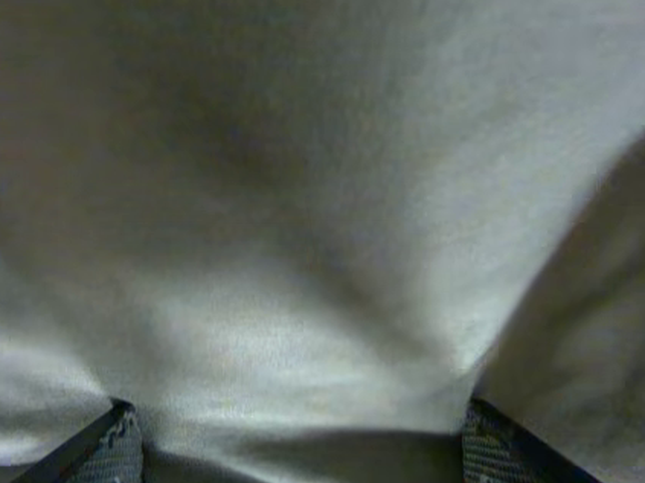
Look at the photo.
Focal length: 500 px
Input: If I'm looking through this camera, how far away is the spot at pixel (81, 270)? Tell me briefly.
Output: The depth is 8.6 centimeters.
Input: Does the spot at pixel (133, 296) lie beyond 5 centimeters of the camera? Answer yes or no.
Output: yes
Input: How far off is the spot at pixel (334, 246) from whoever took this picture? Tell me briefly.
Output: 8.6 centimeters.
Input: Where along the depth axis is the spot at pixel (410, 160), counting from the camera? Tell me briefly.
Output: I'd say 8.2 centimeters.
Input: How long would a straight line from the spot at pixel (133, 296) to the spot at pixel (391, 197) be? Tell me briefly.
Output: Around 4.9 centimeters.
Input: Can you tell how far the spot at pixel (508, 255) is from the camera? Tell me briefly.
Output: Looks like 9.0 centimeters.
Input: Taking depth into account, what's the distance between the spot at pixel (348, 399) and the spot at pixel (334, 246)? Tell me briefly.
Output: My estimate is 3.1 centimeters.
